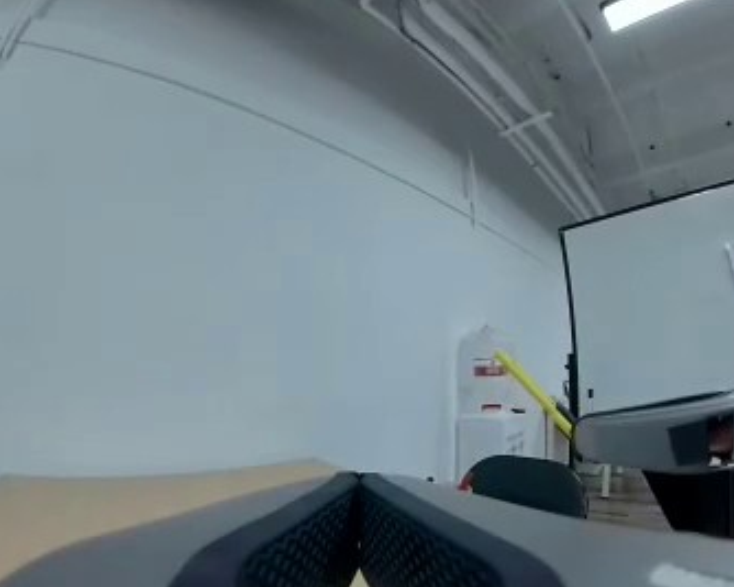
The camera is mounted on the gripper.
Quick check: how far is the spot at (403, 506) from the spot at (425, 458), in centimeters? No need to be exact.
~161 cm
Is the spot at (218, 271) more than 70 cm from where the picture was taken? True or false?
True.
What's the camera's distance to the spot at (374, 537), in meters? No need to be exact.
0.09 m.
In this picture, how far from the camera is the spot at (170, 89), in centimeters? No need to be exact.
I'd estimate 98 cm.
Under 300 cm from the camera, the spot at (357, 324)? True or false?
True.
